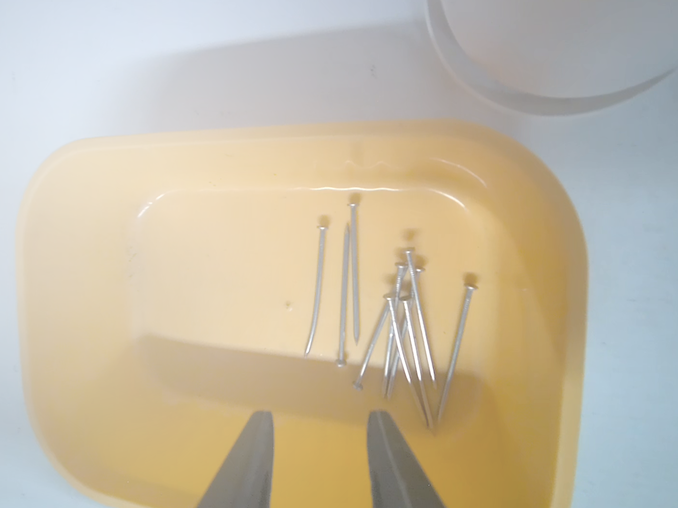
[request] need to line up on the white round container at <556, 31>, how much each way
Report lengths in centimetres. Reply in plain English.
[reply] The gripper is lined up with the white round container at <556, 31> once it moves 10.8 cm to the right and 10.2 cm up.
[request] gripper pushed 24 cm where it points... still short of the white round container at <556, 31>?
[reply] No.
